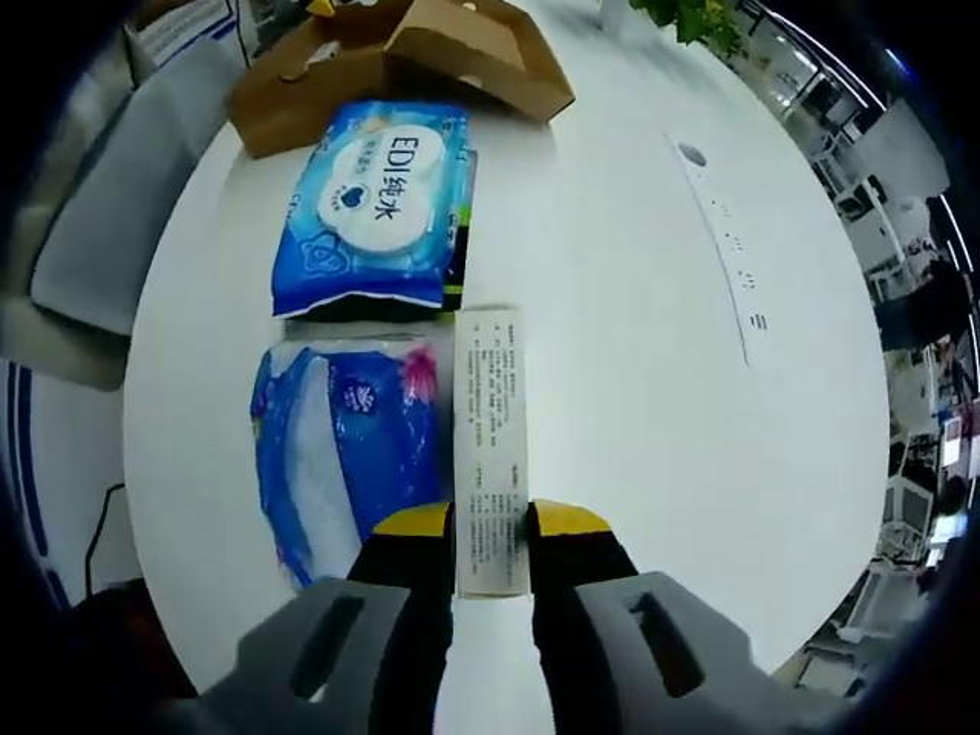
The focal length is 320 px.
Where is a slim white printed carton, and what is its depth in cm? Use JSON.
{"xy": [492, 435], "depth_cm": 12.4}
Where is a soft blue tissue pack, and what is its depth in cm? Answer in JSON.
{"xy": [349, 444], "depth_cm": 11.4}
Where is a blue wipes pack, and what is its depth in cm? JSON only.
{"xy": [375, 198], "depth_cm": 16.5}
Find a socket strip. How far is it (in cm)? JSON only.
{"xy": [720, 230], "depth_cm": 24.1}
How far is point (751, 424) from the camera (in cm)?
19.9
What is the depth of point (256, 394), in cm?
13.0
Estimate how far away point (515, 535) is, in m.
0.104
